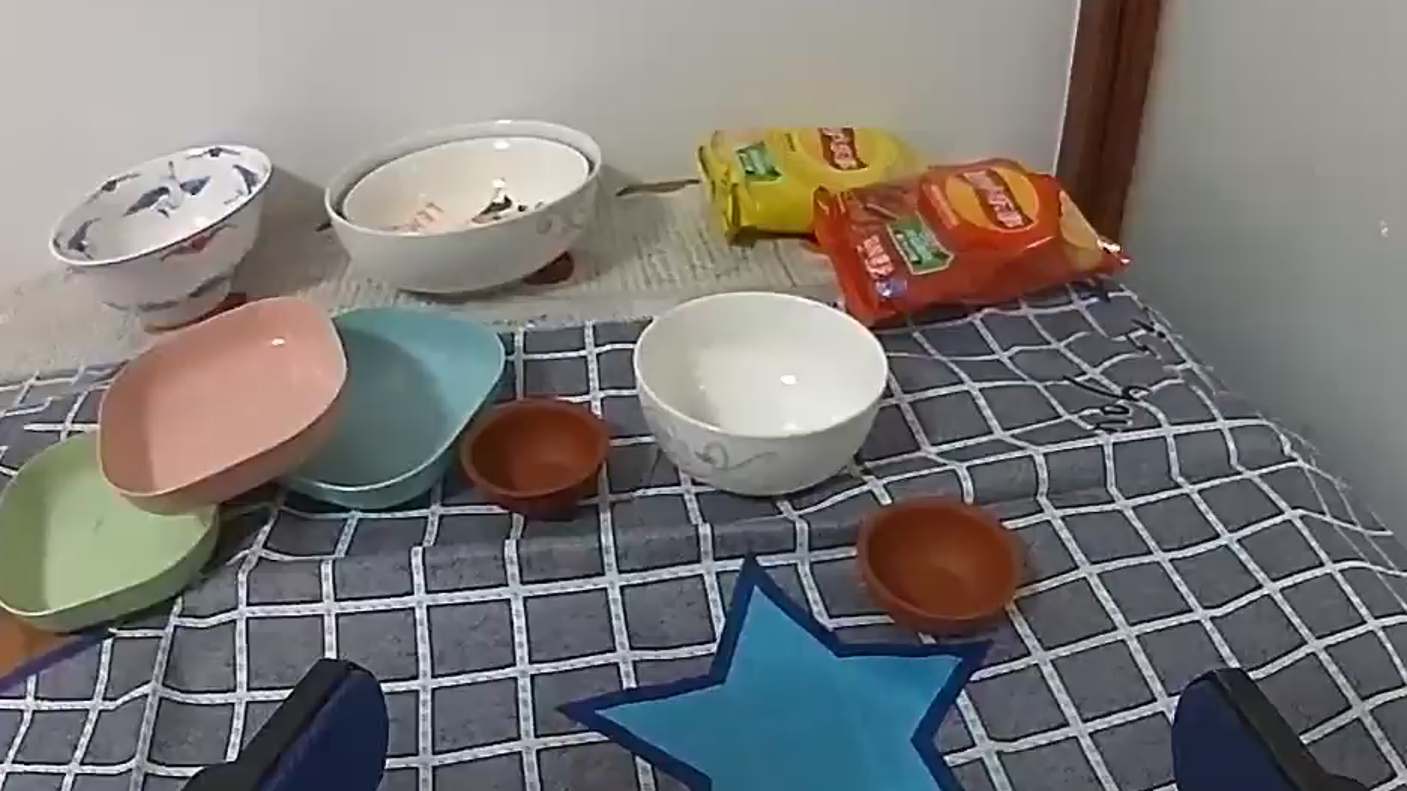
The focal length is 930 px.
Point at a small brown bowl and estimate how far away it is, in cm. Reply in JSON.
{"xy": [942, 565], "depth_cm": 40.8}
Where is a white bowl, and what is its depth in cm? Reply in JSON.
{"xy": [759, 389], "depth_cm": 49.0}
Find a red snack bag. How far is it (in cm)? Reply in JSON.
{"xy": [958, 233], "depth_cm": 57.4}
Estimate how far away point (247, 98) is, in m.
0.613
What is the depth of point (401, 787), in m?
0.314
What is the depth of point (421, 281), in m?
0.556
